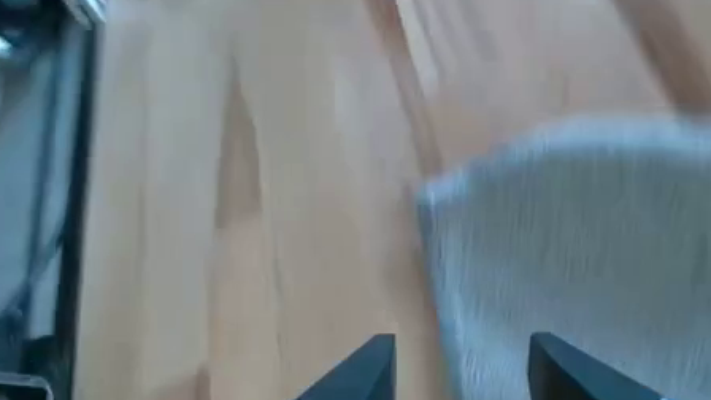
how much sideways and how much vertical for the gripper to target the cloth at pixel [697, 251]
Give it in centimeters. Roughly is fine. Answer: 8 centimeters right and 0 centimeters up should do it.
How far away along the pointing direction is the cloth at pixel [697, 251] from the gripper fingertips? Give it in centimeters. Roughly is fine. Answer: 6 centimeters.
